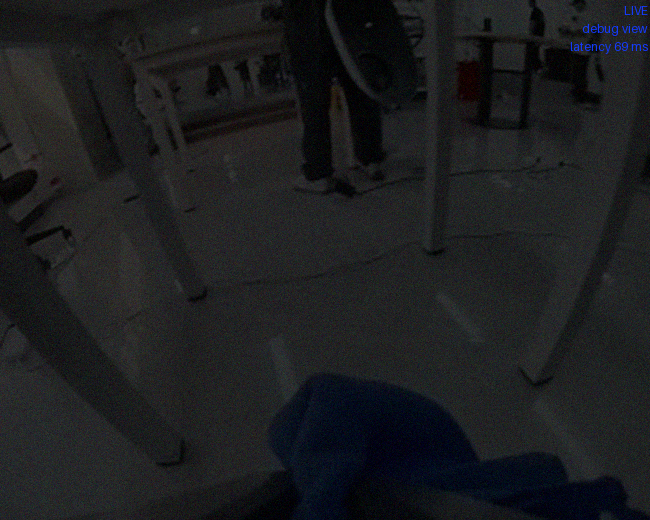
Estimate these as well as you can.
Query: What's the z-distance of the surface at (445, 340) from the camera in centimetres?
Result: 66.6
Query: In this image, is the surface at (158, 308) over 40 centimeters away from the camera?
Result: Yes
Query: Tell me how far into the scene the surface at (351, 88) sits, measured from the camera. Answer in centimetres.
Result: 133.5
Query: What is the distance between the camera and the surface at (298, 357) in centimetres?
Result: 67.9
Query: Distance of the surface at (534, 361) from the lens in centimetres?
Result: 51.9
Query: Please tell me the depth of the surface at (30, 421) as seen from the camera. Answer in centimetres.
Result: 57.8
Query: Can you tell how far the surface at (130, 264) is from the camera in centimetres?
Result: 118.6
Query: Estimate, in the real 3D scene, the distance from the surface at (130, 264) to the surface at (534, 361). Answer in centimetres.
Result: 136.5
